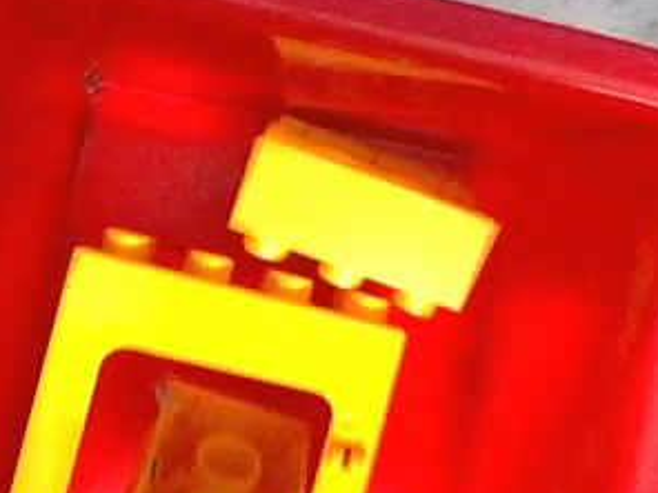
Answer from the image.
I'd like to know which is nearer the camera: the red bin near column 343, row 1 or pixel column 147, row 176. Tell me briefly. The red bin near column 343, row 1 is closest.
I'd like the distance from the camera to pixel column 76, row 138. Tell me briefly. Around 0.184 metres.
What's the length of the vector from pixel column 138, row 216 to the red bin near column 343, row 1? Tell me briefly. Looks like 0.087 metres.
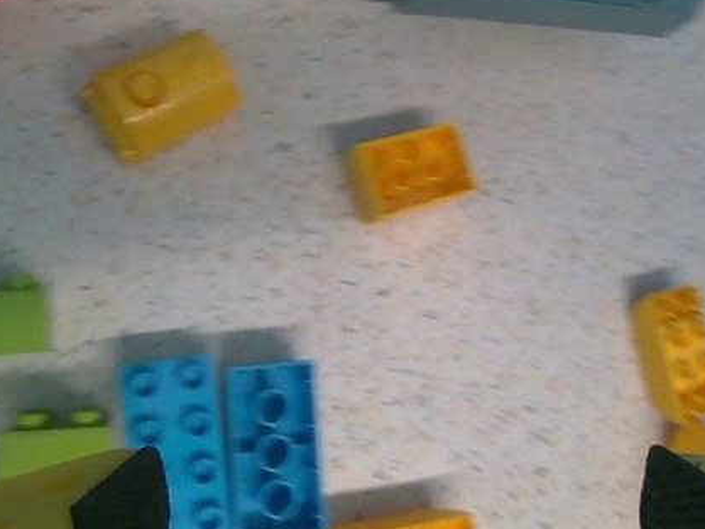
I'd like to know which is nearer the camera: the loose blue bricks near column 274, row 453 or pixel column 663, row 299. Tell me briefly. The loose blue bricks near column 274, row 453 is closest.
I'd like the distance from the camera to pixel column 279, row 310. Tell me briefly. Around 0.268 metres.
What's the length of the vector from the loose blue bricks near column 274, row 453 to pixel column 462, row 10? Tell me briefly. Looks like 0.194 metres.
